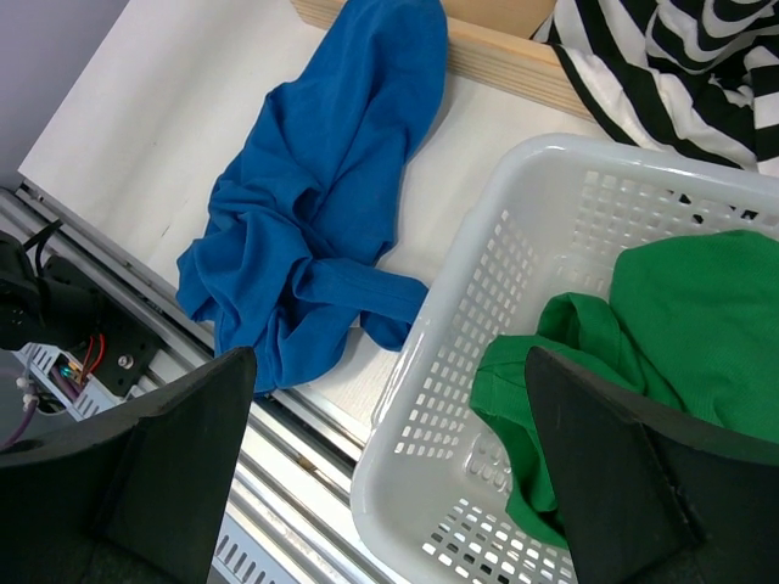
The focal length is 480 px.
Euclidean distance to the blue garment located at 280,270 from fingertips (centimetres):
24
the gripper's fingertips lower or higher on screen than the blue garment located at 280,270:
lower
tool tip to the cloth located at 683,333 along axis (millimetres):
67
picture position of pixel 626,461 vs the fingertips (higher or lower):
lower
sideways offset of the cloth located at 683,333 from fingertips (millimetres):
right: 158
